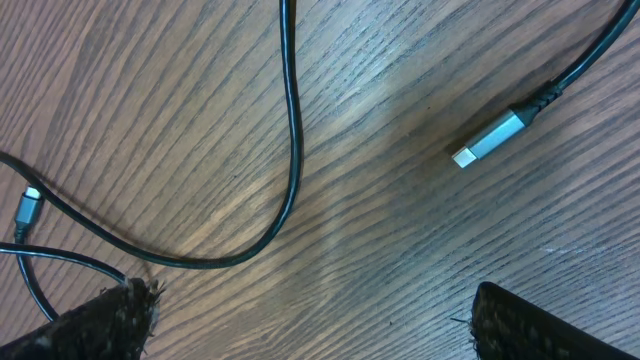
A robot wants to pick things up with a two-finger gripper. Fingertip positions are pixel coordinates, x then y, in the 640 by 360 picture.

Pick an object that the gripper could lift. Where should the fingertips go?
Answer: [[474, 97], [529, 156]]

